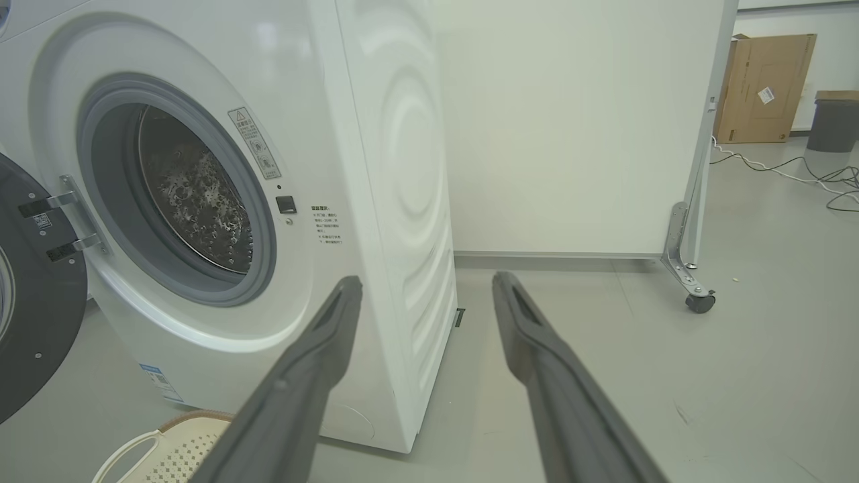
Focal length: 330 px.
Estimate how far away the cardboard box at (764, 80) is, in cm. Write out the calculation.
True size ~ 56.3 cm
Opposite edges: (752, 142), (774, 36)
Apparent size = sqrt((774 - 752)**2 + (142 - 36)**2) = 108 px
Depth = focal length * true size / apparent size = 330 * 56.3 / 108 = 172.0 cm
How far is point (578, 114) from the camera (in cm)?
87.2
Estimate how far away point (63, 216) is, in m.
0.487
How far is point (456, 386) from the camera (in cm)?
71.2
